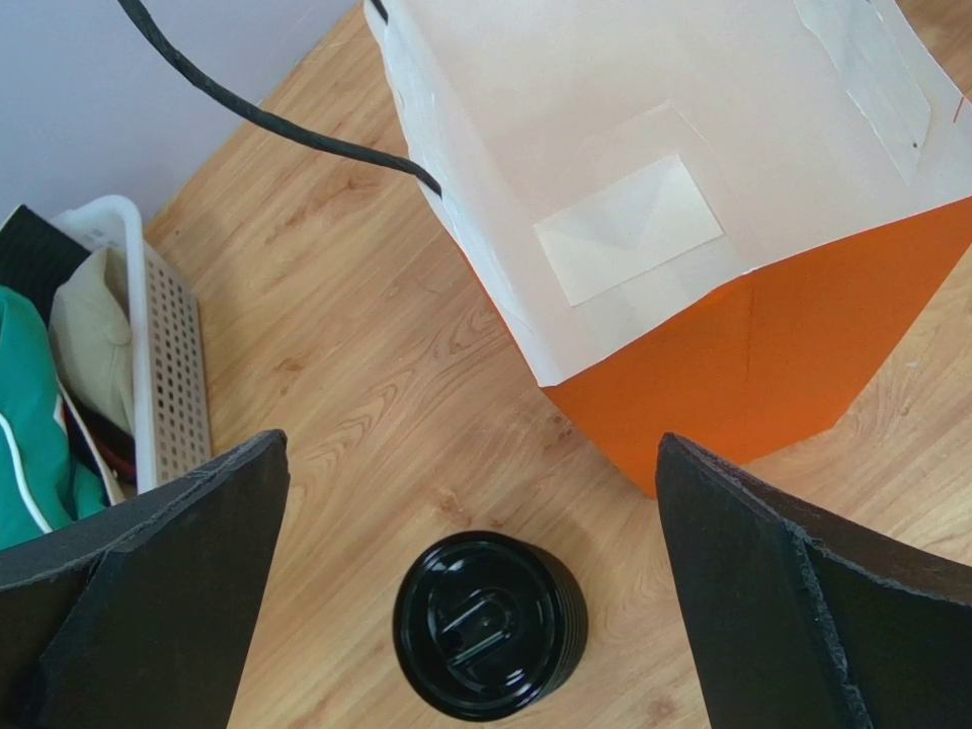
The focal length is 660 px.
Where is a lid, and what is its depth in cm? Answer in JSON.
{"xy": [480, 614], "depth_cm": 33.9}
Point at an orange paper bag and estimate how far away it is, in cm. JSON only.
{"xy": [723, 168], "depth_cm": 42.5}
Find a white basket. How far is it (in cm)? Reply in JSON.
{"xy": [169, 413], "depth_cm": 46.2}
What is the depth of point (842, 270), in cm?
15.7
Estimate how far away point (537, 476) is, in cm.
42.6
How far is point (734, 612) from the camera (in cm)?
10.4
